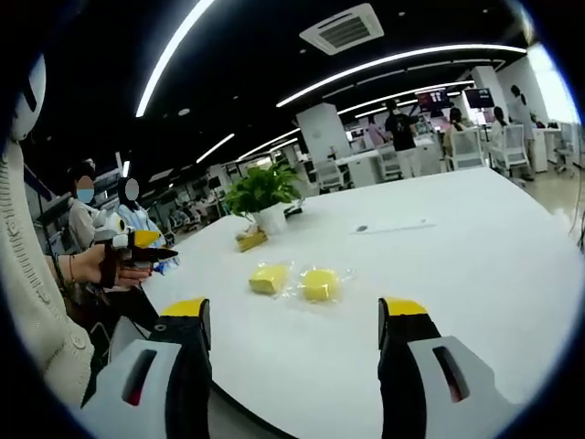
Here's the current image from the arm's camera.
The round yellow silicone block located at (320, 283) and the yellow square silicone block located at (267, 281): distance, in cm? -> 14.6 centimetres
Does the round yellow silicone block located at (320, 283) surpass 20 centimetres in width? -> No
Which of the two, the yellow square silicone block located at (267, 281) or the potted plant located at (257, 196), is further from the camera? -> The potted plant
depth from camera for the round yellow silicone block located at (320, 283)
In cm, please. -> 38.1 centimetres
